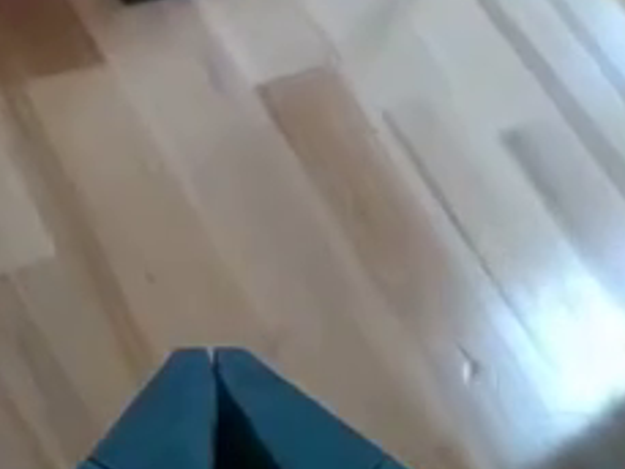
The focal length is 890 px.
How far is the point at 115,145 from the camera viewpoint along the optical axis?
0.23 meters

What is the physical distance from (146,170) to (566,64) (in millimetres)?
207

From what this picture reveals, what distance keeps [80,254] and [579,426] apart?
6.24 inches

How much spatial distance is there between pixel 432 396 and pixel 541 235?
0.09m

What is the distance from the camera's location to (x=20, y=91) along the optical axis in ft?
0.73

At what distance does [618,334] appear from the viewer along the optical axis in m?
0.31

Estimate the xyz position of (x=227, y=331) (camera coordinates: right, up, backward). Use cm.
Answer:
(-2.2, -2.5, -22.5)

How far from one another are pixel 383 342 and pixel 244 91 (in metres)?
0.09

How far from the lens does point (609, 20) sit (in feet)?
1.36

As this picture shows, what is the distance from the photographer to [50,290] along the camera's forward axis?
0.661 ft

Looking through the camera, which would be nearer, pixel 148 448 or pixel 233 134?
pixel 148 448

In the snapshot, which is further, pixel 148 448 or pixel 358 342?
pixel 358 342

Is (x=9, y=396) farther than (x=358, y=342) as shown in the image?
No

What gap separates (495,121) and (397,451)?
142 mm

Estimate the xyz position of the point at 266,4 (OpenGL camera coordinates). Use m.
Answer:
(-0.016, 0.076, -0.297)

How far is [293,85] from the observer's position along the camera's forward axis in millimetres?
284

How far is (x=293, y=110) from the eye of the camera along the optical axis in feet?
0.91

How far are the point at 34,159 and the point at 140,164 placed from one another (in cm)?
3.0

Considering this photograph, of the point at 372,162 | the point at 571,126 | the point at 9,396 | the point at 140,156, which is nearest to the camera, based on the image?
the point at 9,396

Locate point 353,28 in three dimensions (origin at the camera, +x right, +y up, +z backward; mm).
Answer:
(12, 71, -316)

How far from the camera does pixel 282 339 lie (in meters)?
0.23

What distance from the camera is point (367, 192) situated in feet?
0.92

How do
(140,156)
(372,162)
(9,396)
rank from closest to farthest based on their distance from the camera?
(9,396)
(140,156)
(372,162)
